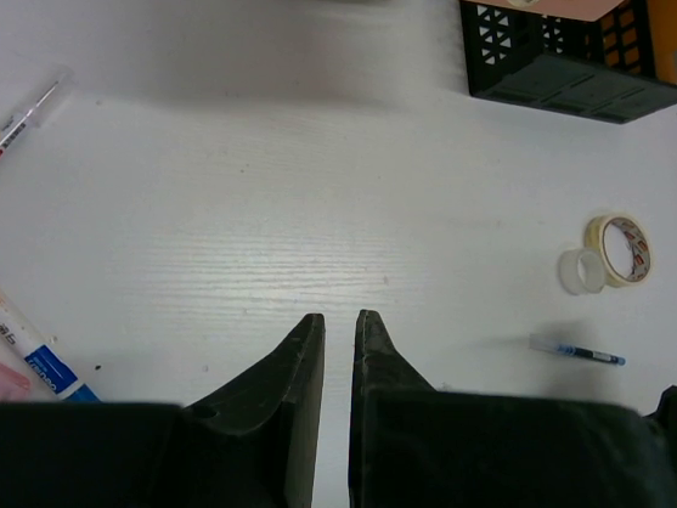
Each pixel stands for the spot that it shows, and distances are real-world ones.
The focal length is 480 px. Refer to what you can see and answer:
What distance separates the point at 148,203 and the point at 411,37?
0.284 m

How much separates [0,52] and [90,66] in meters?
0.048

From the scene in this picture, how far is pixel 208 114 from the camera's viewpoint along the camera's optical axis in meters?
0.345

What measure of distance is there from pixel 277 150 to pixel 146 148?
0.307 feet

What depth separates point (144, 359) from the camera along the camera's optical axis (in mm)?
303

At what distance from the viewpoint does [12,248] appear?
0.920 ft

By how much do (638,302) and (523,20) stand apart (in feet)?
1.145

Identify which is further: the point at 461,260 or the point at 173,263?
the point at 461,260

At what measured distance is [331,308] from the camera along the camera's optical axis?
36.7cm

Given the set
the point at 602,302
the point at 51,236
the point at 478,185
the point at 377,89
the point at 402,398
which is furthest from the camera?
the point at 602,302

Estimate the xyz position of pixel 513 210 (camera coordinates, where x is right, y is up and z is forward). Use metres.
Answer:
(0.175, 0.043, 0.472)

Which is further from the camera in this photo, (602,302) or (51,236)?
(602,302)

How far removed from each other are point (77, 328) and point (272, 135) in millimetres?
190

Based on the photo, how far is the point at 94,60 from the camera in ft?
1.036

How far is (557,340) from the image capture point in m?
0.476

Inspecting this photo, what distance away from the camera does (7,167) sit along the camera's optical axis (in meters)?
0.285

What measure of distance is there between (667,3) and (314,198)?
43.0 centimetres

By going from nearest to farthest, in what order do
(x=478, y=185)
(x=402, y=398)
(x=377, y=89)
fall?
(x=402, y=398), (x=377, y=89), (x=478, y=185)

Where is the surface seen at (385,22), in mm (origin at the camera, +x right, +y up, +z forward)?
(43, 208, 431)

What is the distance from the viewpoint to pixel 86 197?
0.302 m

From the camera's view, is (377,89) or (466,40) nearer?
(377,89)

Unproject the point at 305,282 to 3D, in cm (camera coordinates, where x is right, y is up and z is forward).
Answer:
(-2.5, -2.2, 36.1)

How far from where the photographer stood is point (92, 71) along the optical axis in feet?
1.031
